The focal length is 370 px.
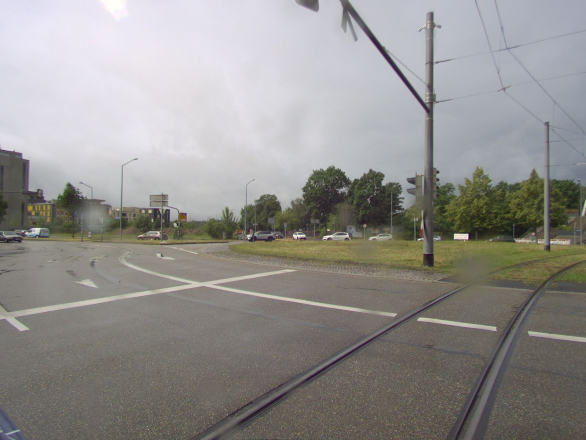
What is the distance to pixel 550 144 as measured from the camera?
25.7 meters

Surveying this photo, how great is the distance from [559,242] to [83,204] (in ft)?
316

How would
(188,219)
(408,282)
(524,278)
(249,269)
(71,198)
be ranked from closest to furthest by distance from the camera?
(408,282)
(524,278)
(249,269)
(188,219)
(71,198)

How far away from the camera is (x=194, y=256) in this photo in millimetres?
21210

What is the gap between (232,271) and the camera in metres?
12.9

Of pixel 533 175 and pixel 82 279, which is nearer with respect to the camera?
pixel 82 279

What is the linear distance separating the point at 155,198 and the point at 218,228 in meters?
32.3

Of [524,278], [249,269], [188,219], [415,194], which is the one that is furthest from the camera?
[188,219]

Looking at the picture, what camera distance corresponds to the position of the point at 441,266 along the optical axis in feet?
45.6

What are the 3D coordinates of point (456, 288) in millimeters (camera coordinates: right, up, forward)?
(4128, -1670, 9510)

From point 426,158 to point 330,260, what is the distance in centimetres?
542

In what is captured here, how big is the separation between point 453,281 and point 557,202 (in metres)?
63.7

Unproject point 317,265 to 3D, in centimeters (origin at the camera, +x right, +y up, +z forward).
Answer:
(96, -175, 1461)

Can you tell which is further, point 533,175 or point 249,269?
point 533,175

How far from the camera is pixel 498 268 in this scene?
13.8m

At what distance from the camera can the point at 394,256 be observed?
772 inches

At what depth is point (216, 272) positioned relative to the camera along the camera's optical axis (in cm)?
1268

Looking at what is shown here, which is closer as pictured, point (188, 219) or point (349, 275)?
point (349, 275)

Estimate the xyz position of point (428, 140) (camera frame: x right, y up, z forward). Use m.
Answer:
(4.64, 2.66, 12.83)

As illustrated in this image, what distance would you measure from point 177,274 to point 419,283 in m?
7.64

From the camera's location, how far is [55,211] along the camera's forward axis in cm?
6885

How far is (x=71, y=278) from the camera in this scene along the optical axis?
10866mm

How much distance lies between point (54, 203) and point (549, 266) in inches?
2977
